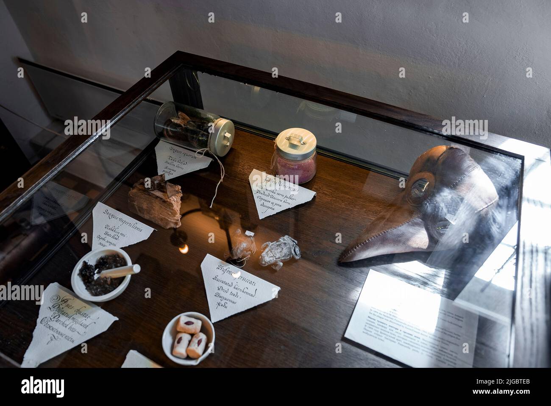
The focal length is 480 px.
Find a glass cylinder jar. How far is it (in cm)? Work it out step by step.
Position in the image: (194, 128)
Edges: (154, 117), (233, 140)
Size in the image = sqrt((233 - 154)**2 + (140 - 117)**2) = 82 px
Physical size ~ 17.0 cm
Depth = focal length * physical size / size in the image = 480 * 17.0 / 82 = 99.5 cm
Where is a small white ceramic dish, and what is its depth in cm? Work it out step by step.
Position in the image: (93, 261)
Edges: (76, 295), (124, 251)
Size in the image = sqrt((124 - 76)**2 + (295 - 251)**2) = 65 px
Physical size ~ 10.7 cm
Depth = focal length * physical size / size in the image = 480 * 10.7 / 65 = 79.0 cm
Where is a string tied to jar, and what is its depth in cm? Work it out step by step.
Position in the image: (221, 170)
Edges: (207, 148), (211, 207)
Size in the image = sqrt((211 - 207)**2 + (207 - 148)**2) = 59 px
Physical size ~ 12.5 cm
Depth = focal length * physical size / size in the image = 480 * 12.5 / 59 = 101.7 cm
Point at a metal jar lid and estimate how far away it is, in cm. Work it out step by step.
Position in the image: (296, 143)
Edges: (275, 143), (315, 144)
Size in the image = sqrt((315 - 275)**2 + (144 - 143)**2) = 40 px
Physical size ~ 7.5 cm
Depth = focal length * physical size / size in the image = 480 * 7.5 / 40 = 90.0 cm
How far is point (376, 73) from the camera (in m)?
1.16
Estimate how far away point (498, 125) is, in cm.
112.5
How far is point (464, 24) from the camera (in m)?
1.00
